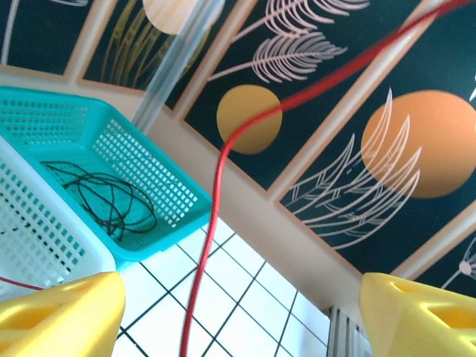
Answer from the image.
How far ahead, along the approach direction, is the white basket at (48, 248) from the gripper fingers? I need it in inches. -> approx. 7.6 in
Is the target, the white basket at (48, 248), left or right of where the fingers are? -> left
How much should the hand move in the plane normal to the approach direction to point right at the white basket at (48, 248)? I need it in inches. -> 8.5 in left, 5.7 in down
